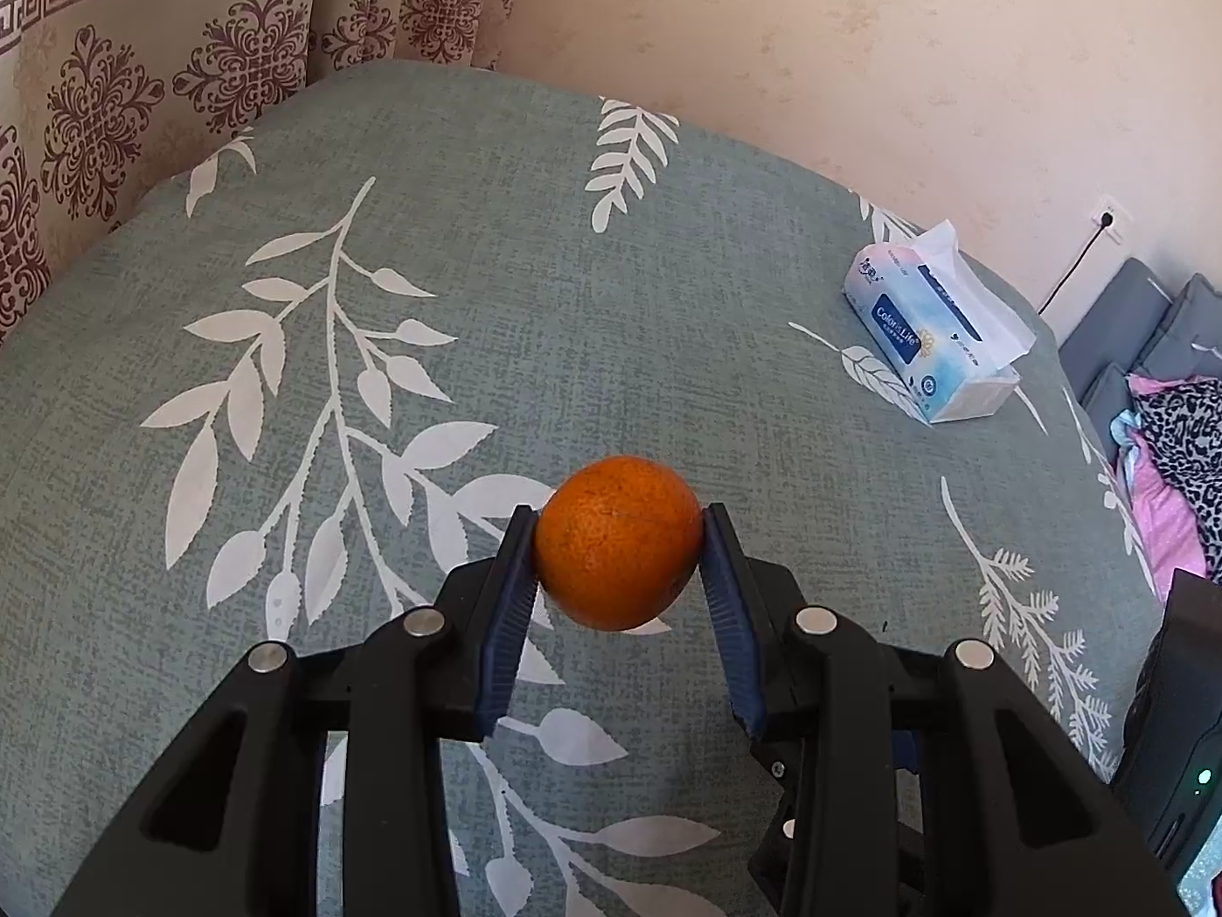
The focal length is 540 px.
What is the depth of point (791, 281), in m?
0.349
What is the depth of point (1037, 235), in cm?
101.9
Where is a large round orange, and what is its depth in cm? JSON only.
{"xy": [617, 540], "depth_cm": 10.2}
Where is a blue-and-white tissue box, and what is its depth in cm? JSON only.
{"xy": [953, 343], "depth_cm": 28.4}
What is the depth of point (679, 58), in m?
0.874
